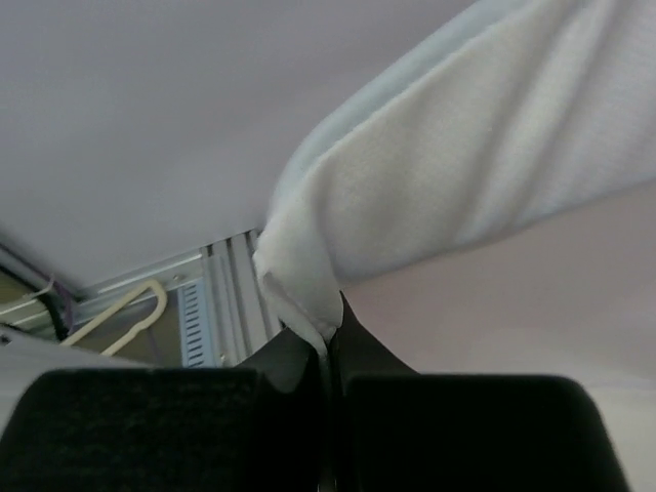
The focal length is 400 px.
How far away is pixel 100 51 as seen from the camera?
14.30 inches

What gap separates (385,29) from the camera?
1.411 ft

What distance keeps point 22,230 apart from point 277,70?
363 millimetres

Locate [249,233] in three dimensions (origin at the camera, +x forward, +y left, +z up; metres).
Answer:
(0.597, 0.123, 0.023)

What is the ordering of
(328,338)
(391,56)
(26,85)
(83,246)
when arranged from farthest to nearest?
(83,246), (391,56), (26,85), (328,338)

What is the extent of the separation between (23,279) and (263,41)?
16.89 inches

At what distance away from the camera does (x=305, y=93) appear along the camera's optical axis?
460 millimetres

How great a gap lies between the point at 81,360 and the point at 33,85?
0.29 m

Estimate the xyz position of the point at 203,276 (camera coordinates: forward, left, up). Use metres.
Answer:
(0.560, 0.181, -0.038)

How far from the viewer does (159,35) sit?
36.9 centimetres

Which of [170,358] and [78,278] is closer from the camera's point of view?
[170,358]

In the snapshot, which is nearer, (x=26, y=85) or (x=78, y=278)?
(x=26, y=85)

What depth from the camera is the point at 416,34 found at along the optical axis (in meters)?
0.45

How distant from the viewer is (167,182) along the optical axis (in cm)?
49.4

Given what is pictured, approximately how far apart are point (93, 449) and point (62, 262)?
0.61 m

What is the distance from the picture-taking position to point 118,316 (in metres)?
0.55

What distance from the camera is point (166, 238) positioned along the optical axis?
56.3 centimetres
